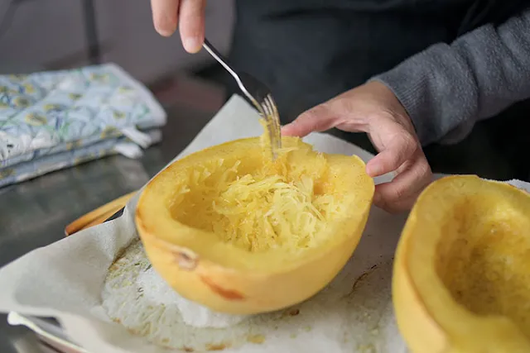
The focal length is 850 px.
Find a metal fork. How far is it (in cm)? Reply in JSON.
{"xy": [254, 97], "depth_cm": 70.6}
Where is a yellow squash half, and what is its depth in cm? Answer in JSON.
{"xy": [253, 223], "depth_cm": 67.7}
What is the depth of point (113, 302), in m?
0.656
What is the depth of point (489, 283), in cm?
63.5
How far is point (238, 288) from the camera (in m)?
0.595
